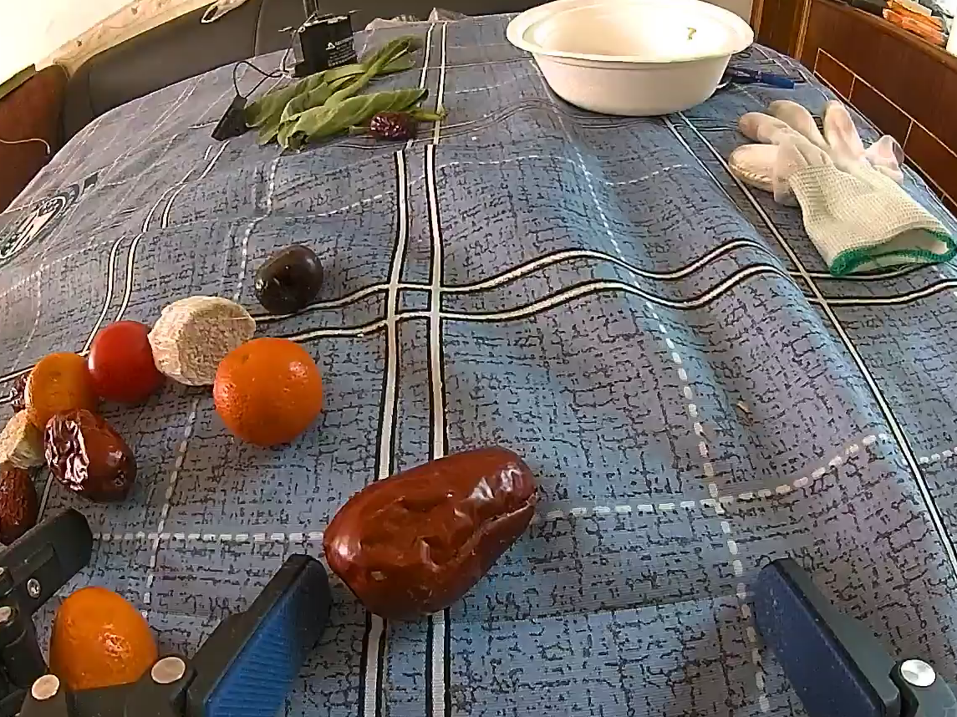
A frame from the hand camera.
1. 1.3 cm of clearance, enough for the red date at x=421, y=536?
No.
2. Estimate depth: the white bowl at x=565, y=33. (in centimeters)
Approximately 27.6 cm.
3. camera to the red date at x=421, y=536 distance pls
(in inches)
Approximately 3.7 in.
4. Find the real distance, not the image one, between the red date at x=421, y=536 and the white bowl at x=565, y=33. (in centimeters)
Approximately 33.5 cm.
